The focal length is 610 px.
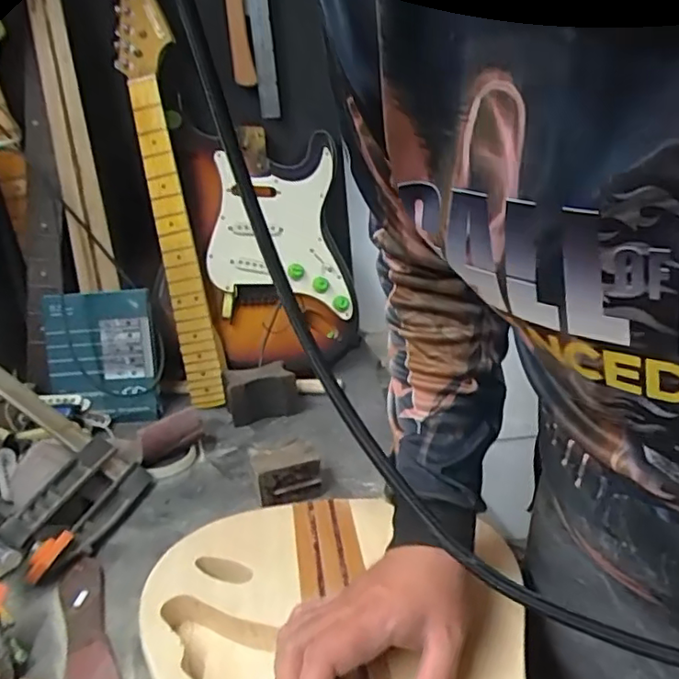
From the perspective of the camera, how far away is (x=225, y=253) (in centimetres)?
95.5

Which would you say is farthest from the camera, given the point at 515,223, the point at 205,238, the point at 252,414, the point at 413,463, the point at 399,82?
the point at 205,238

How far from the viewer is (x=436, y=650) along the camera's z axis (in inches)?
15.42

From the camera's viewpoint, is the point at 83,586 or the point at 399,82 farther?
the point at 83,586

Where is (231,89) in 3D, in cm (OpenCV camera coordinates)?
(-16.8, -39.3, 99.9)

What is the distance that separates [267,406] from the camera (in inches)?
33.63

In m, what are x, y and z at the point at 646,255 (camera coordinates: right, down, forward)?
(0.108, -0.029, 0.212)

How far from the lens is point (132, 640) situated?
519mm

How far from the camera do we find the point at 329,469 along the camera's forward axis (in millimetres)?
719

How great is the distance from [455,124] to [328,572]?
1.272 ft

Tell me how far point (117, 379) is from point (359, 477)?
399 mm

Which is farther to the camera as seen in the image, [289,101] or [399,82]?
[289,101]

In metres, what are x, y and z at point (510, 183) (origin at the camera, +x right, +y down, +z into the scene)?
(0.070, -0.064, 0.251)

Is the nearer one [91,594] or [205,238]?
[91,594]

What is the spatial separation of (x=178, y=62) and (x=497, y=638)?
2.899 feet

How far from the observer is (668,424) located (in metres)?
0.238

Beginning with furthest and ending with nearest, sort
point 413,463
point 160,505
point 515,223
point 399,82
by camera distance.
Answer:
point 160,505
point 413,463
point 399,82
point 515,223

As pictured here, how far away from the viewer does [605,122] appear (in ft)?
0.692

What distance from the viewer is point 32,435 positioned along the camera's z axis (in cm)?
80.1

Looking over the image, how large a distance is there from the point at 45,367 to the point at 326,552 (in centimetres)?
58.1

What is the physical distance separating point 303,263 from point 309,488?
0.411 m

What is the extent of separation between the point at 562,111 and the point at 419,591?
31.6 centimetres

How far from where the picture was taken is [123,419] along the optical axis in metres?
0.856
